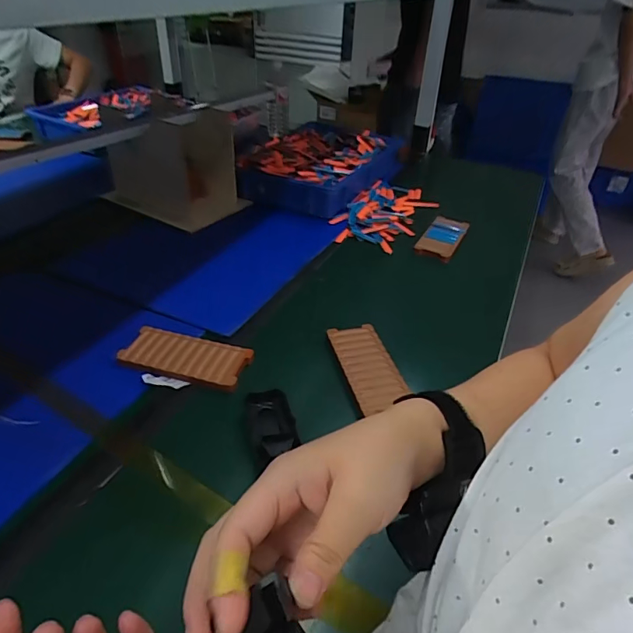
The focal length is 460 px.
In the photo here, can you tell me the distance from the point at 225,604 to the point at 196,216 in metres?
1.072

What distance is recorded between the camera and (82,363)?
0.642 meters

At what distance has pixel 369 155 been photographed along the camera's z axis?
3.925 ft

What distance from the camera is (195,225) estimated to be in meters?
1.173

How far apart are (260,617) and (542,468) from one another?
13.3cm

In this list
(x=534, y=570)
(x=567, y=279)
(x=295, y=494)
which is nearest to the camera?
(x=534, y=570)

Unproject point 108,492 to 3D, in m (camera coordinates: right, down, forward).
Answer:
(-0.222, 0.188, 0.492)

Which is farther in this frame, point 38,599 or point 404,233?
point 404,233

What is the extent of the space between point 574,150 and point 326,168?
1690 millimetres

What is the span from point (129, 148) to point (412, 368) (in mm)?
1365

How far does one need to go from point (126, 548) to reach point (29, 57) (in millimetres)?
2102

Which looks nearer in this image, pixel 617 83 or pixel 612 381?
pixel 612 381

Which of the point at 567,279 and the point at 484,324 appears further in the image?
the point at 567,279

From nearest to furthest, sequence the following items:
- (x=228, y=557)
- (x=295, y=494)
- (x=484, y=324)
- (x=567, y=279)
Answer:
(x=228, y=557) → (x=295, y=494) → (x=484, y=324) → (x=567, y=279)

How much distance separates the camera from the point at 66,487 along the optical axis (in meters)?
0.485

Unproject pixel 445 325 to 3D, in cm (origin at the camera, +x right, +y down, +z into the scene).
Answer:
(52.8, 3.7, 189.1)

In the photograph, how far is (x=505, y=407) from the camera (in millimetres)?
312

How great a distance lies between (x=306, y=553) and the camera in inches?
8.62

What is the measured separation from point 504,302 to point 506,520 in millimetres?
1862

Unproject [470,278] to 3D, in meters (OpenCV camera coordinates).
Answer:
(0.594, -0.149, 1.782)

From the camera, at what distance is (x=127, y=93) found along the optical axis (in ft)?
5.735

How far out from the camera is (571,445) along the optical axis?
187mm

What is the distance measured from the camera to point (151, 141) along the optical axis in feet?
3.315
